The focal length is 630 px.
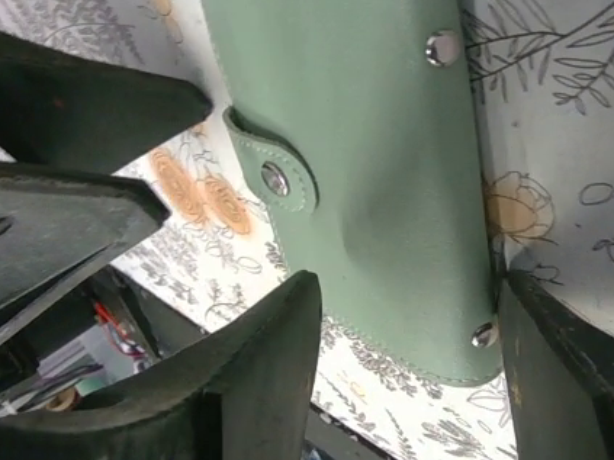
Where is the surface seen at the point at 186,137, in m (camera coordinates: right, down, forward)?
(-0.045, -0.036, 0.249)

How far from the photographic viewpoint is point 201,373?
87mm

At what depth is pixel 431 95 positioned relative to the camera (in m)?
0.116

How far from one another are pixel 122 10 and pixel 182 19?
4.1 centimetres

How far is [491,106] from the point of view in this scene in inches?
4.73

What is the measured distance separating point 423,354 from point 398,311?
0.046ft

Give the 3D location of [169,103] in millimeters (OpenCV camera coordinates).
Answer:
(-44, -41, 213)

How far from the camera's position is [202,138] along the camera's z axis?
23.6 cm

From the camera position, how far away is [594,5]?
3.61 inches

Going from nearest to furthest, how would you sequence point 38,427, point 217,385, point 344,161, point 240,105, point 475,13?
point 38,427 < point 217,385 < point 475,13 < point 344,161 < point 240,105

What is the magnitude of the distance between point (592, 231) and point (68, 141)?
177mm

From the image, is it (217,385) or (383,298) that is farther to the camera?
(383,298)

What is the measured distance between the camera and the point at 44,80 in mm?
211

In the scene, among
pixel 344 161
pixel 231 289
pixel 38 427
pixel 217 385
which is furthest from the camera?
pixel 231 289

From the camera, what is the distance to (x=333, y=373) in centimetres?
26.9

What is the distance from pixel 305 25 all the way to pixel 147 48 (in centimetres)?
11.7

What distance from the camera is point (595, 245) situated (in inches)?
4.69

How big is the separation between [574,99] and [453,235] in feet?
0.132

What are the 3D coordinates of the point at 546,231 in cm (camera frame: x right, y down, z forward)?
(5.1, 0.0, 12.8)

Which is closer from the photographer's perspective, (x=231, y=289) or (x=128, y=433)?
(x=128, y=433)

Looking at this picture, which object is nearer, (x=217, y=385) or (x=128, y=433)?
(x=128, y=433)

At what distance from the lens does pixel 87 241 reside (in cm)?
17.7

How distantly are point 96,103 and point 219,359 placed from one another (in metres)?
0.148
